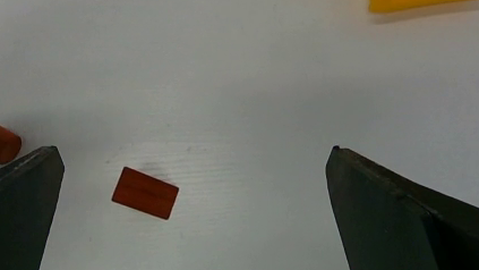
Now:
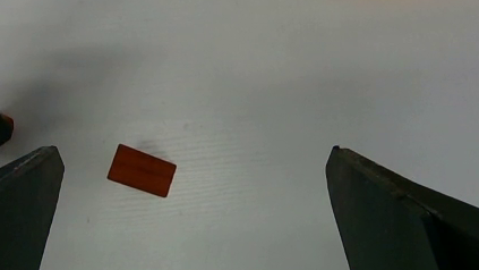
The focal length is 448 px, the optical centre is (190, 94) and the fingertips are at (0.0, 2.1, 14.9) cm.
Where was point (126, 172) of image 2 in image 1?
[130, 194]
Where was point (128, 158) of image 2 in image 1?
[132, 180]
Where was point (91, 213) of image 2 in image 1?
[93, 233]
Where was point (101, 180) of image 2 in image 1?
[105, 202]
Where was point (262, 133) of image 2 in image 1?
[264, 157]
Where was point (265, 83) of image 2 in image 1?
[268, 108]
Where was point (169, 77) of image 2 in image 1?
[174, 100]
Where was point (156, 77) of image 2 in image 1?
[161, 100]
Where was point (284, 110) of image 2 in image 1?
[286, 134]
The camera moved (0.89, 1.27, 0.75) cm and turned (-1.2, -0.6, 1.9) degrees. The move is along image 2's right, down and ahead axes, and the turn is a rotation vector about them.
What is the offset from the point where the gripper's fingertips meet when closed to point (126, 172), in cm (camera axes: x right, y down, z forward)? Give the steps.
Same point in image 1: (130, 194)
Lens distortion: small
With the camera's turn undone = (130, 194) rotated by (1.2, 0.6, -1.9) degrees = (138, 186)
Parallax in y = 186 - 172 = 14 px
Pixels from centre = 186 - 94 = 92 px
Depth = (focal length · move down - pixels from centre · move ahead) / parallax = (448 · 1.27 - 92 · 0.75) / 14 = (568.96 - 69) / 14 = 499.96 / 14 = 35.7 cm
Right of the camera = (x - centre x) · depth / focal length = (126 - 190) · 35.7 / 448 = -5.1 cm
Down from the camera = (y - centre y) · depth / focal length = (172 - 94) · 35.7 / 448 = 6.2 cm
From the fingertips = (right, down, depth) - fingertips = (-5.1, 6.2, 35.7) - (0.0, 2.1, 14.9) = (-5.1, 4.1, 20.8) cm
Would closing now pinch that exact spot? no
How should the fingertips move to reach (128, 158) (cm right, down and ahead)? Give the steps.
Same point in image 1: (132, 180)
Lens distortion: small
With the camera's turn undone = (132, 180) rotated by (1.2, 0.6, -1.9) degrees = (140, 172)
Parallax in y = 172 - 158 = 14 px
Pixels from centre = 172 - 94 = 78 px
Depth = (focal length · move down - pixels from centre · move ahead) / parallax = (448 · 1.27 - 78 · 0.75) / 14 = (568.96 - 58.5) / 14 = 510.46 / 14 = 36.5 cm
Right of the camera = (x - centre x) · depth / focal length = (128 - 190) · 36.5 / 448 = -5.1 cm
Down from the camera = (y - centre y) · depth / focal length = (158 - 94) · 36.5 / 448 = 5.2 cm
From the fingertips = (right, down, depth) - fingertips = (-5.1, 5.2, 36.5) - (0.0, 2.1, 14.9) = (-5.1, 3.1, 21.6) cm
Would closing now pinch that exact spot? no
